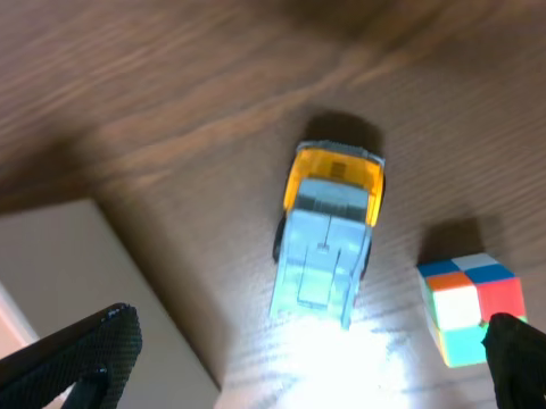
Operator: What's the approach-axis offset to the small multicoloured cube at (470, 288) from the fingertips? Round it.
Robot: Around 10 cm
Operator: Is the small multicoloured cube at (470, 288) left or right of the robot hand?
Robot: Right
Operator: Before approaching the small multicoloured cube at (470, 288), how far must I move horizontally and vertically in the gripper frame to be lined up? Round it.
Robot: Right by 9 cm, down by 6 cm
